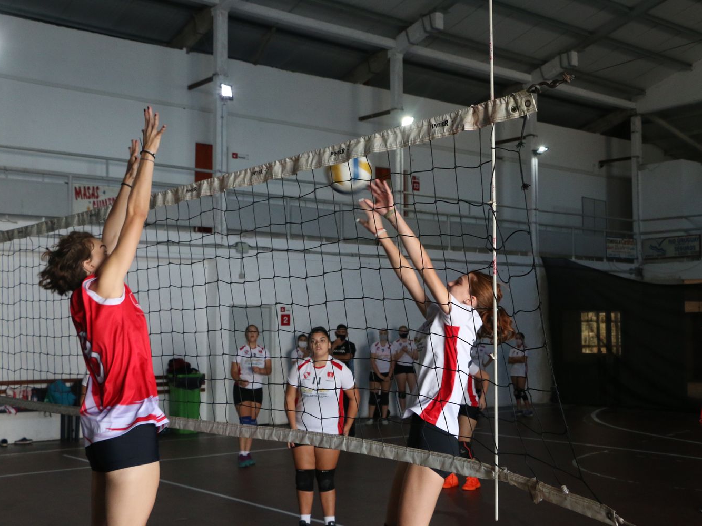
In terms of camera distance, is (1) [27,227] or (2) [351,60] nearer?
(1) [27,227]

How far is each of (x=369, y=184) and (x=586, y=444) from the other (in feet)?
25.5

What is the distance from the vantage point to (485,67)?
48.3ft

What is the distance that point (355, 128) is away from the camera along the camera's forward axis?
48.7ft

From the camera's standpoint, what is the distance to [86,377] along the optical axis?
9584 mm

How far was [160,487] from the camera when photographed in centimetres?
686

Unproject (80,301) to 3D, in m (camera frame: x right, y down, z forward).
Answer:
(-0.99, 0.14, 2.54)

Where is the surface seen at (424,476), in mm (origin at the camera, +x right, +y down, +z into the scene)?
(304, 883, 2875)

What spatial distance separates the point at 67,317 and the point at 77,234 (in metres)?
8.00

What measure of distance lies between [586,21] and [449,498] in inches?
467

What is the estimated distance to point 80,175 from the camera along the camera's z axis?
1049cm

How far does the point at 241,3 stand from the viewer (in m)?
11.9

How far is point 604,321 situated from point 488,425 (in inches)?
132

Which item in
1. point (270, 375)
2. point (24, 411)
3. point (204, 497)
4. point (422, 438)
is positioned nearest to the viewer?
point (422, 438)

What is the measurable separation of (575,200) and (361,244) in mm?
7995

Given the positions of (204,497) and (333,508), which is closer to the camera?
(333,508)

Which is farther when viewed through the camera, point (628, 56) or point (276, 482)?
point (628, 56)

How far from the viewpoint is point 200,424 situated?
388 centimetres

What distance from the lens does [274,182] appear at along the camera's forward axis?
42.4 ft

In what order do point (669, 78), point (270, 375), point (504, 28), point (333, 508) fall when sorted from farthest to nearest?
point (669, 78)
point (504, 28)
point (270, 375)
point (333, 508)

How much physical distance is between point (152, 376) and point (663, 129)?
19368mm

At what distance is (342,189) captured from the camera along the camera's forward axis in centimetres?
1426

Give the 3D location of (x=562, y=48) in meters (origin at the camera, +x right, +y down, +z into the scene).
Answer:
(4.75, -4.82, 15.66)
